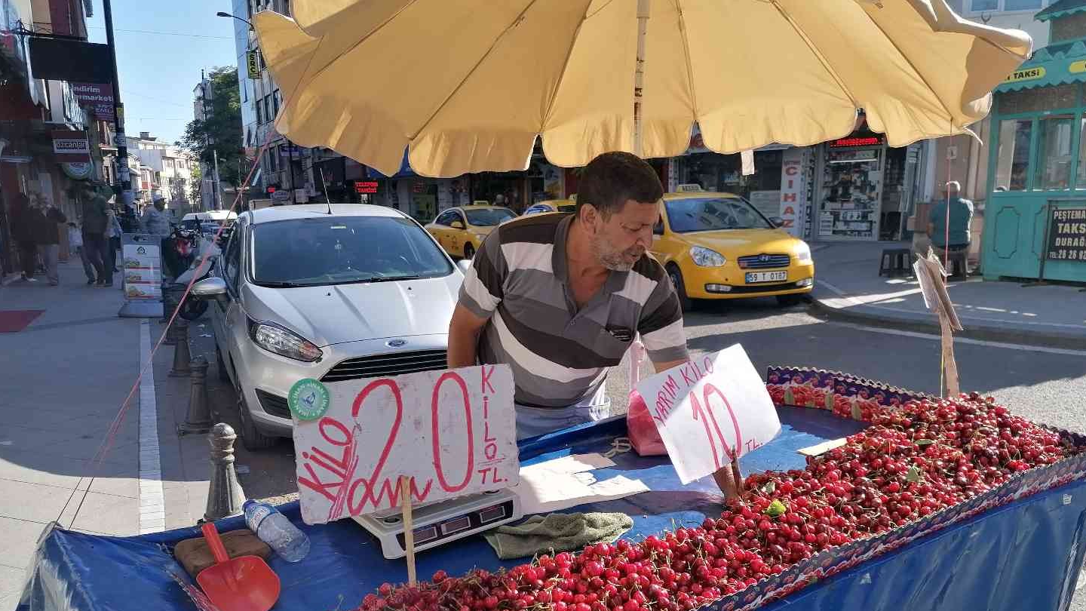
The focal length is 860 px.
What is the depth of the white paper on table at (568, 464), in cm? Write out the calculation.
Edges: (521, 468), (612, 460)
True span ≈ 32.6 cm
Span in the image = √((612 − 521)² + (468 − 460)²) = 91 px
Depth = focal length × true span ÷ span in the image = 860 × 32.6 ÷ 91 = 308.1 cm
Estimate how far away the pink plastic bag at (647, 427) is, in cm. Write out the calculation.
Edges: (632, 392), (658, 456)
True span ≈ 25.6 cm
Span in the image = √((658 − 632)² + (456 − 392)²) = 69 px
Depth = focal length × true span ÷ span in the image = 860 × 25.6 ÷ 69 = 319.1 cm
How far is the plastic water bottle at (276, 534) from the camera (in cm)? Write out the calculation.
Edges: (246, 501), (304, 558)
True span ≈ 22.5 cm
Span in the image = √((304 − 246)² + (558 − 501)²) = 81 px
Depth = focal length × true span ÷ span in the image = 860 × 22.5 ÷ 81 = 238.9 cm
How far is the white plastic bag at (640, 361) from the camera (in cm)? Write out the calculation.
Edges: (637, 339), (632, 391)
True span ≈ 24.1 cm
Span in the image = √((637 − 632)² + (391 − 339)²) = 52 px
Depth = focal length × true span ÷ span in the image = 860 × 24.1 ÷ 52 = 398.6 cm
